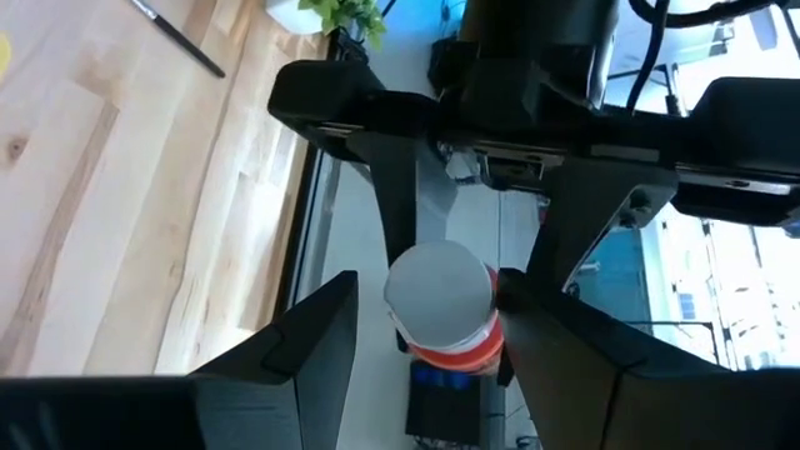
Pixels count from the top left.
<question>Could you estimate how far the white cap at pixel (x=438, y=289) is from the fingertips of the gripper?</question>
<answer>Approx. 0.7 cm.</answer>
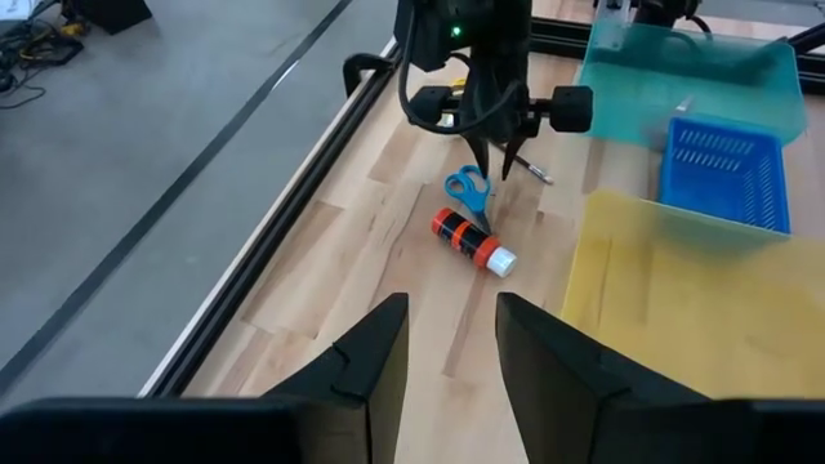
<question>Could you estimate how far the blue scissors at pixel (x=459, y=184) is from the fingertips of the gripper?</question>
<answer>Approx. 43.2 cm.</answer>
